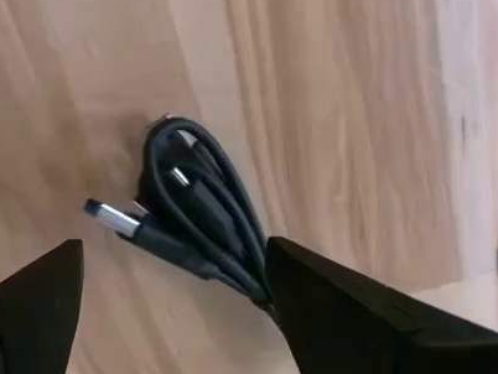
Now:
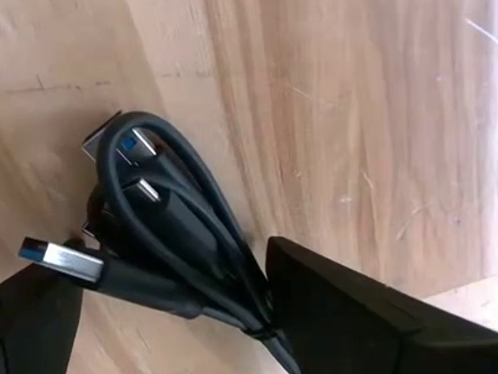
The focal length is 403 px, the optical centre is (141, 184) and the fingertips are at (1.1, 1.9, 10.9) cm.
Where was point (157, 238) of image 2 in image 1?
[184, 213]
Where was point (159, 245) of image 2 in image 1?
[184, 219]
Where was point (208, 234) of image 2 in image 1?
[227, 215]
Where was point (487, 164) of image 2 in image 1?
[452, 176]
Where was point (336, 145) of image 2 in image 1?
[329, 151]
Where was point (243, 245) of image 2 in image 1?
[256, 228]
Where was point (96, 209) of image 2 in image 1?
[141, 185]
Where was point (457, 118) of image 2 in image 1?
[424, 138]
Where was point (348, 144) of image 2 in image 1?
[339, 151]
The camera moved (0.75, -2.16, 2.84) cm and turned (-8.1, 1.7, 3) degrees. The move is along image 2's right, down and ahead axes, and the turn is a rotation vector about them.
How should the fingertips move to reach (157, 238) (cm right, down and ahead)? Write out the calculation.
Match in image 1: (184, 213)
Lens distortion: small
Corrected for the turn = (184, 213) rotated by (8.1, -1.7, -3) degrees = (172, 154)
Shift in y = 154 - 238 = -84 px
Pixels from centre = 154 - 184 = -30 px
Depth = (focal length · move down - pixels from centre · move ahead) / shift = (403 · (-2.16) - (-30) · 2.84) / (-84) = (-870.48 - (-85.2)) / (-84) = -785.28 / (-84) = 9.3 cm
Right of the camera = (x - centre x) · depth / focal length = (157 - 141) · 9.3 / 403 = 0.4 cm
Down from the camera = (y - centre y) · depth / focal length = (238 - 184) · 9.3 / 403 = 1.2 cm
Offset = (right, down, depth) - fingertips = (0.4, 1.2, 9.3) - (1.1, 1.9, 10.9) = (-0.7, -0.7, -1.6) cm
Between the fingers? maybe
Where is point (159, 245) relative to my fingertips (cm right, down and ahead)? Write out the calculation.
Match in image 1: (184, 219)
Lens distortion: small
Corrected for the turn = (184, 219) rotated by (8.1, -1.7, -3) degrees = (172, 160)
Shift in y = 160 - 245 = -85 px
Pixels from centre = 160 - 184 = -24 px
Depth = (focal length · move down - pixels from centre · move ahead) / shift = (403 · (-2.16) - (-24) · 2.84) / (-85) = (-870.48 - (-68.16)) / (-85) = -802.32 / (-85) = 9.4 cm
Right of the camera = (x - centre x) · depth / focal length = (159 - 141) · 9.4 / 403 = 0.4 cm
Down from the camera = (y - centre y) · depth / focal length = (245 - 184) · 9.4 / 403 = 1.4 cm
Offset = (right, down, depth) - fingertips = (0.4, 1.4, 9.4) - (1.1, 1.9, 10.9) = (-0.7, -0.5, -1.5) cm
Between the fingers? yes
